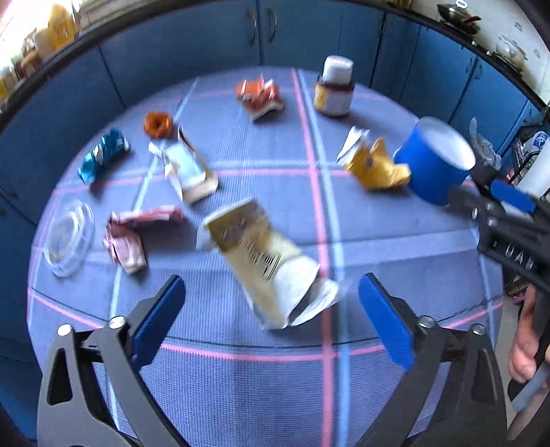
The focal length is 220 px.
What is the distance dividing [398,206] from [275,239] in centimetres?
11.5

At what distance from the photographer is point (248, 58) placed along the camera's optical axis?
0.443 meters

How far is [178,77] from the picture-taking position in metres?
0.367

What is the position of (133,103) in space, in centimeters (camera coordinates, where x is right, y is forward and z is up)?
(-29.9, 33.6, 25.4)

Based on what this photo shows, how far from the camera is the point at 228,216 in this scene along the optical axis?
0.113 metres

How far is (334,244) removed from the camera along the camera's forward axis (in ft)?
0.511

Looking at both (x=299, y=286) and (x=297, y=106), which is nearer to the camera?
(x=299, y=286)

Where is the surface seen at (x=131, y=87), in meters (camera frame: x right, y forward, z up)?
(-0.292, 0.307, 0.277)

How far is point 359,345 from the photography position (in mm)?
121

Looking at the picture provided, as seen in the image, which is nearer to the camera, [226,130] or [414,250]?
[414,250]

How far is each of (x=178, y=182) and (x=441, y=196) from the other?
0.764 ft

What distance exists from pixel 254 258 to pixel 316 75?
320 mm

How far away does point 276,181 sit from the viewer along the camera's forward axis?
7.25 inches

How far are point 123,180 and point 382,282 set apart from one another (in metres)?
0.264

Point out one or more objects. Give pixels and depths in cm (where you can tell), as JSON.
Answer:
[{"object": "shiny blue wrapper", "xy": [103, 155], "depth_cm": 18.6}, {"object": "torn white packet", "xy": [188, 168], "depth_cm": 19.3}, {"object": "torn red-orange carton", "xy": [260, 94], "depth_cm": 20.8}, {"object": "clear plastic lid", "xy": [68, 235]}, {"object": "blue-grey checked cloth", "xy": [396, 238], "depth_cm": 15.6}, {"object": "small orange scrap", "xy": [158, 123], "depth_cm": 22.5}]

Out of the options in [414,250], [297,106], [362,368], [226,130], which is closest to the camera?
[362,368]

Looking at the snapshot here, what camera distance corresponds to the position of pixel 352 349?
120mm

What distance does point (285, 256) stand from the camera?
138 mm
